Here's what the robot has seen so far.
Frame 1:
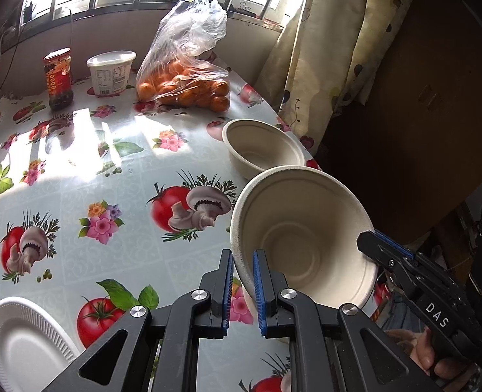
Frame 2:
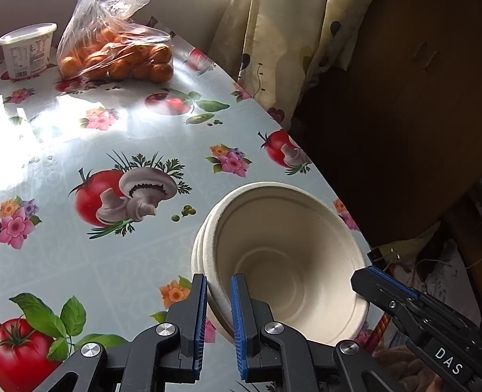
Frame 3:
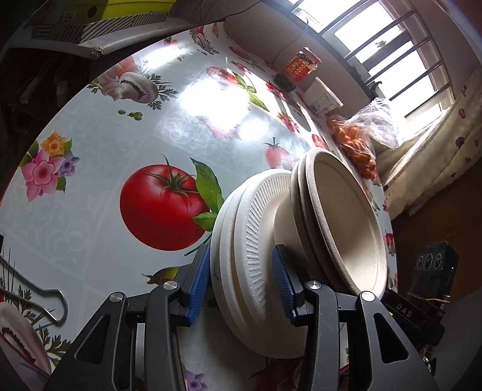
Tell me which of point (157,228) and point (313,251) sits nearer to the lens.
Point (313,251).
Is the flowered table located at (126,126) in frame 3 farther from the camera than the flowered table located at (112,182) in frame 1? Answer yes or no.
No.
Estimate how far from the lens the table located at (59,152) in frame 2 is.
8.3 in.
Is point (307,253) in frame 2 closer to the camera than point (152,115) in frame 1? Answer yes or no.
Yes.
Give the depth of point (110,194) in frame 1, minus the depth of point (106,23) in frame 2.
-2.7 in.
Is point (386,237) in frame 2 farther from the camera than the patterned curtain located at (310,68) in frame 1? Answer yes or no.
Yes.
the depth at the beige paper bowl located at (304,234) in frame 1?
7.3 in.
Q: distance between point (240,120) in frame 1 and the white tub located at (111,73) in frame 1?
12.1 in.
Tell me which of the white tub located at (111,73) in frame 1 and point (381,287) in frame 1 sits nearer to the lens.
Point (381,287) in frame 1.
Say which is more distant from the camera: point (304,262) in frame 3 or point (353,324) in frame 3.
Point (304,262) in frame 3.
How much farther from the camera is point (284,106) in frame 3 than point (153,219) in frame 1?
5.6 in.
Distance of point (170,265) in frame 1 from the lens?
7.6 in.
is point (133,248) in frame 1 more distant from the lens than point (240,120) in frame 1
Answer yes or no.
No.
